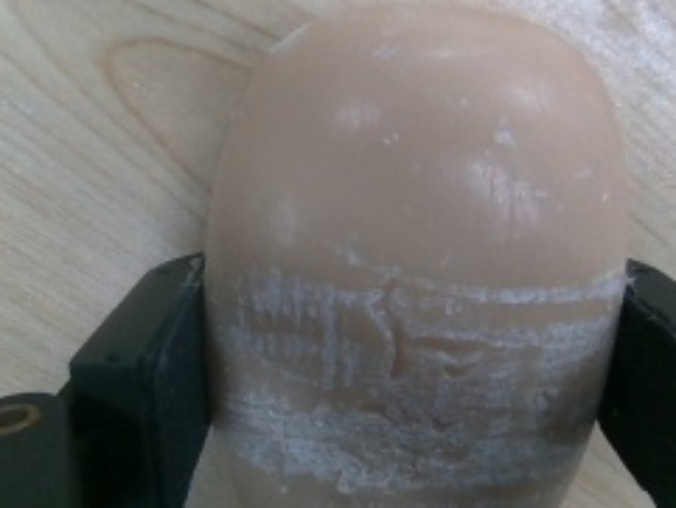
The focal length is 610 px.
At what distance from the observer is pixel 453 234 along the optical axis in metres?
0.066

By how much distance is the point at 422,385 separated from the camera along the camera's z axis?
2.87 inches

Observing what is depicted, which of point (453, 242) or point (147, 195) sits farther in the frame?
point (147, 195)

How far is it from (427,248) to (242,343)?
0.088 ft

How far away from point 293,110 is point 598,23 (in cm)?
4.9

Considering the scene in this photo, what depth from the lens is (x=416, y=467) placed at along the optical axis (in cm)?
7.6

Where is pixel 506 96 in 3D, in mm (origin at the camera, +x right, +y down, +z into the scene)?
(18, -17, 65)

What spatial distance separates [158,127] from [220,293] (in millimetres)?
33

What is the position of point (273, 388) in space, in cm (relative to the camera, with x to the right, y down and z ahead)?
(-0.8, 1.7, 7.7)

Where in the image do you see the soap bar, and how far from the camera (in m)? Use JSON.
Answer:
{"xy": [416, 290], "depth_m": 0.068}

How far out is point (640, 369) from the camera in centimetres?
7.9

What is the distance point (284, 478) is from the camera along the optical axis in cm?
8.0

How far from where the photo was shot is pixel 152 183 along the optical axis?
0.322 ft

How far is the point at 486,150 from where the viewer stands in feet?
0.213

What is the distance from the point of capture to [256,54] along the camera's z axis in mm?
91

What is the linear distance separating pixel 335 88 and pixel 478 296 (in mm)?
28
